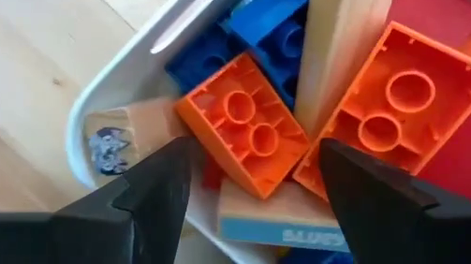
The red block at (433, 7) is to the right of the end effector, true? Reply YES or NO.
YES
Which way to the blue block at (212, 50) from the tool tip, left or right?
Left, judging by the image.
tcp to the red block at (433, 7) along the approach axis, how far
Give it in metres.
It's 0.022 m.
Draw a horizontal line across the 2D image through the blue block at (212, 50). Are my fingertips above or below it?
The fingertips appear below the blue block at (212, 50) in the 2D image.
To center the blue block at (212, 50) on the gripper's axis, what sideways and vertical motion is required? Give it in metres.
Shift 0.018 m to the left and 0.029 m up.
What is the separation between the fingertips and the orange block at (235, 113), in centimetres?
The gap is 1.7 cm.
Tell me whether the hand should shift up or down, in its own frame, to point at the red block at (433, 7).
In the gripper's frame, pointing straight at the red block at (433, 7) requires the gripper to move up.
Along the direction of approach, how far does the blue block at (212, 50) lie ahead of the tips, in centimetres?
Approximately 3.2 cm.
